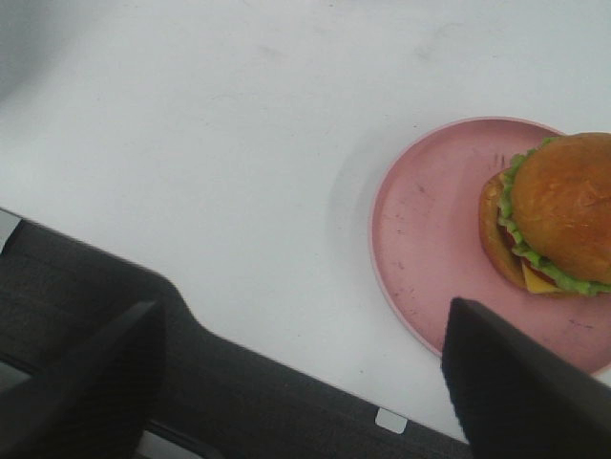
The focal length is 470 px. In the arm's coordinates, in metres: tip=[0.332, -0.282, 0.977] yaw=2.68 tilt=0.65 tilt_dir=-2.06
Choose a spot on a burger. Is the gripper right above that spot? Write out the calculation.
Burger: at (554, 211)
Spot straight below the gripper: (290, 347)
Offset right in the image: about 0.164 m
Offset up in the image: about 0.081 m
Image right, in the arm's axes = (cos(yaw), sin(yaw)) = (cos(2.68), sin(2.68)) = (-0.895, 0.445)
Image up, in the arm's axes = (-sin(yaw), cos(yaw)) = (-0.445, -0.895)
Move = offset right * image right + offset up * image up = 0.164 * (-0.895, 0.445) + 0.081 * (-0.445, -0.895) = (-0.183, 0.000) m
Goal = tip + move = (0.332, -0.282) + (-0.183, 0.000) = (0.149, -0.282) m
Length of the move = sqrt((-0.183)^2 + 0.000^2) = 0.183 m
Lined up (within 0.02 m)? 0.183 >= 0.02, so no
